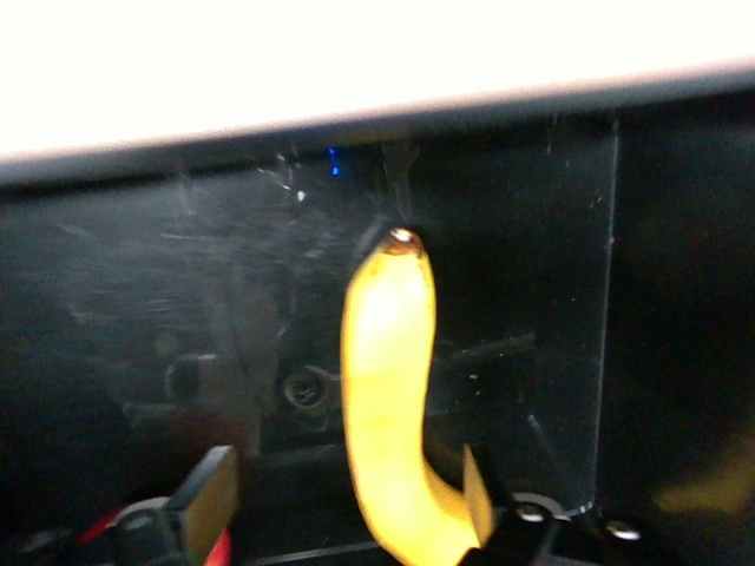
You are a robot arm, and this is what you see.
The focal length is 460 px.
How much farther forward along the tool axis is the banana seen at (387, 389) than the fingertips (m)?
about 0.027m
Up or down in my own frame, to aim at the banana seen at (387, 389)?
up
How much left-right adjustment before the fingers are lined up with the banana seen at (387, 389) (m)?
0.013m right
